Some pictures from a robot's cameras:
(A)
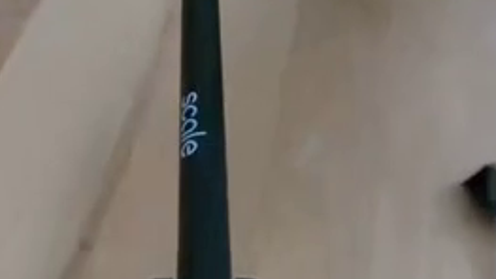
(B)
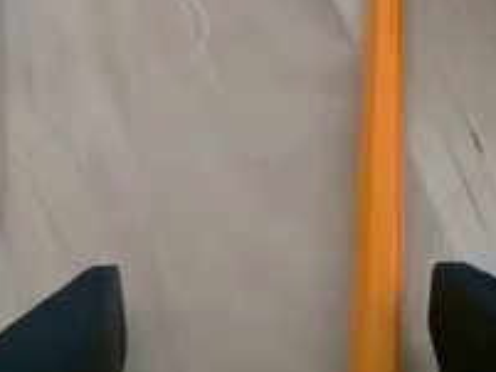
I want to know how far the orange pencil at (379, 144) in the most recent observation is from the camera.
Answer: Maybe 12.8 cm.
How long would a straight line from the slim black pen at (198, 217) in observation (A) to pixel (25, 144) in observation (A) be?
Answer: Looks like 8.6 cm.
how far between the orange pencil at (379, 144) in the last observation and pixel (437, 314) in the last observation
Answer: roughly 3.3 cm
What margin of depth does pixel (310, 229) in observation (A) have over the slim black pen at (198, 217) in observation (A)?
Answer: Roughly 10.6 cm farther from the camera.
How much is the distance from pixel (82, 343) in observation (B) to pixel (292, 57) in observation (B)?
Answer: About 7.9 cm.
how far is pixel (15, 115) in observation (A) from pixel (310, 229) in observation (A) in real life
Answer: Around 10.5 cm, point to point.
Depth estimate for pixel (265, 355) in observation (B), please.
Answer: About 10.7 cm from the camera.
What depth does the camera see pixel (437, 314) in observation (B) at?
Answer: 10.4 cm, roughly.
